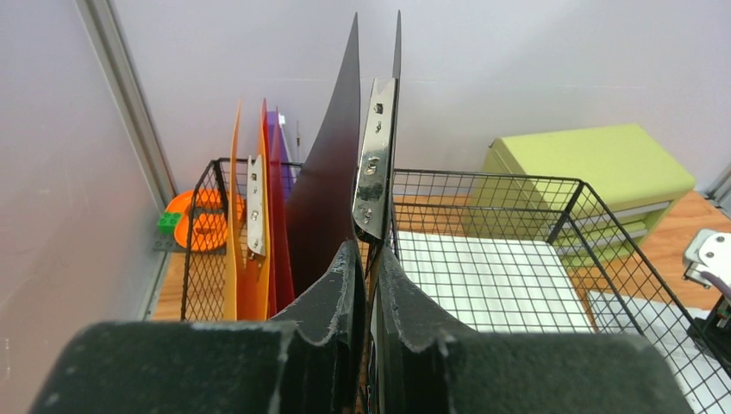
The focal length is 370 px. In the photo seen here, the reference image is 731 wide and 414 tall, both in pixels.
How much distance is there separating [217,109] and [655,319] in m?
0.759

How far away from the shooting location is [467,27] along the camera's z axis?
1.808 ft

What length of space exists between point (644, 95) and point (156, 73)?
0.825 metres

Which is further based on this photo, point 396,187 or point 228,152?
point 396,187

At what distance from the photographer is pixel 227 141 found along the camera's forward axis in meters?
0.621

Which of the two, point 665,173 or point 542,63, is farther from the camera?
point 542,63

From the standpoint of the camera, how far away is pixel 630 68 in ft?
2.090

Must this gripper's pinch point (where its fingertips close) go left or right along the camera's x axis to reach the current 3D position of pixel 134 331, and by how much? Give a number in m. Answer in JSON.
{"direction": "left", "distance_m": 0.021}

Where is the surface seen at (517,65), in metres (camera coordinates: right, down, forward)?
(0.237, -0.237, 0.604)

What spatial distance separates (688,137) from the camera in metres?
0.765

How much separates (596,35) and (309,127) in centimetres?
48.7

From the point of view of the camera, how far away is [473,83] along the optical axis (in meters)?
0.615

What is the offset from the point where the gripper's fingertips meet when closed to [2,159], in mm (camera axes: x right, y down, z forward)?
(-330, -63, 181)

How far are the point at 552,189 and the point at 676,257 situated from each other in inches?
15.55

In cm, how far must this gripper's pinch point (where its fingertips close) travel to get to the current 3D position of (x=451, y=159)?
59.5

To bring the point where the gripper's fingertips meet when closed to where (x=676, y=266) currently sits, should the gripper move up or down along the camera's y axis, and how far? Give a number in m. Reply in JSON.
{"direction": "down", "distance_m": 0.085}

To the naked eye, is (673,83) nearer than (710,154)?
Yes

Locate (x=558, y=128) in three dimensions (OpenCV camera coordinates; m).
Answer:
(0.351, -0.154, 0.700)

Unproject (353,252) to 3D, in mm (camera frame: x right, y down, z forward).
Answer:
(-6, 15, 131)

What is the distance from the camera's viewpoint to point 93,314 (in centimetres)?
45.2

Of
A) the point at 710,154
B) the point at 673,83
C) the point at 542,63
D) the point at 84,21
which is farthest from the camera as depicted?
the point at 710,154

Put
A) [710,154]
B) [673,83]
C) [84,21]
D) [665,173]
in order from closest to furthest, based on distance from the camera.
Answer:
[84,21] < [665,173] < [673,83] < [710,154]

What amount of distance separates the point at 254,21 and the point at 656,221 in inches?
27.44

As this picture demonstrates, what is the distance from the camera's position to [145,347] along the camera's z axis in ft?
0.109

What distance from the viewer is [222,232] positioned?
60.3 centimetres

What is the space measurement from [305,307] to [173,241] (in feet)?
1.978

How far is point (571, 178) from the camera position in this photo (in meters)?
0.516
